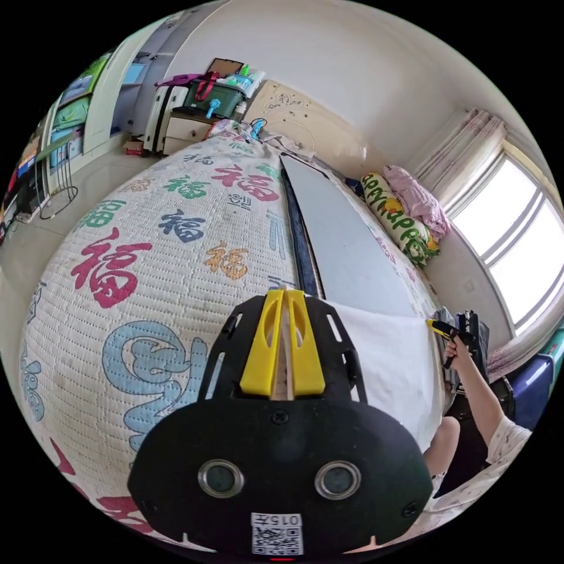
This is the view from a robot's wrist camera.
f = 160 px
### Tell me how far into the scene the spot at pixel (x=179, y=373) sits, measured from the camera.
roughly 18.7cm

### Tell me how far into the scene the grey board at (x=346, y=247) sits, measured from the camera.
roughly 61.7cm

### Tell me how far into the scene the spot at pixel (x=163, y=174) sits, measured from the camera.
roughly 39.2cm

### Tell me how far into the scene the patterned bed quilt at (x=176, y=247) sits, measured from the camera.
roughly 28.5cm

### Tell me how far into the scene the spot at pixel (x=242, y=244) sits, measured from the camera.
roughly 37.1cm

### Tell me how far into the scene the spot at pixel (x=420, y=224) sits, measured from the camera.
roughly 130.7cm

